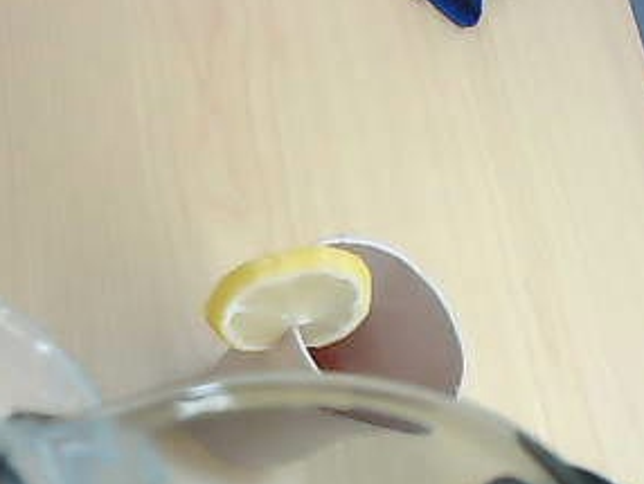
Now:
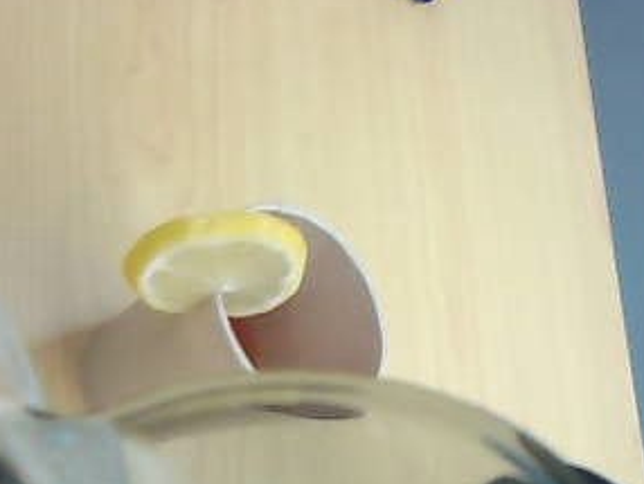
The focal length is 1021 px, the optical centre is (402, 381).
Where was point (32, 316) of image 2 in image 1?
[138, 377]
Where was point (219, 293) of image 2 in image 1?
[296, 326]
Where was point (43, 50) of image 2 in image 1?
[117, 135]
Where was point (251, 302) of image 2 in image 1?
[327, 331]
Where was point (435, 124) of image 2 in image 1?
[497, 140]
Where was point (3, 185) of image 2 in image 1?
[97, 262]
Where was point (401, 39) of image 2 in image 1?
[452, 64]
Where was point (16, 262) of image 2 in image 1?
[118, 330]
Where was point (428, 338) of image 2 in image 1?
[519, 346]
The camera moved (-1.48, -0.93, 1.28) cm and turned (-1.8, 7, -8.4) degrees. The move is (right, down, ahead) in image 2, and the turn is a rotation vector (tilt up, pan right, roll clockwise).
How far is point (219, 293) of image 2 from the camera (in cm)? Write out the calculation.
In image 1: (296, 326)
Lens distortion: small
Corrected for the turn = (296, 326) rotated by (1.8, -7, 8.4) degrees = (180, 268)
Disparity in x = 180 - 219 = -39 px
Pixels from centre = 180 - 402 = -222 px
Depth = (focal length · move right - pixels from centre · move ahead) / disparity = (1021 · (-1.48) - (-222) · 1.28) / (-39) = (-1511.08 - (-284.16)) / (-39) = -1226.92 / (-39) = 31.5 cm
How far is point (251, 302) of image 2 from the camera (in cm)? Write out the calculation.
In image 1: (327, 331)
Lens distortion: small
Corrected for the turn = (327, 331) rotated by (1.8, -7, 8.4) degrees = (211, 278)
Disparity in x = 211 - 251 = -40 px
Pixels from centre = 211 - 402 = -191 px
Depth = (focal length · move right - pixels from centre · move ahead) / disparity = (1021 · (-1.48) - (-191) · 1.28) / (-40) = (-1511.08 - (-244.48)) / (-40) = -1266.6 / (-40) = 31.7 cm
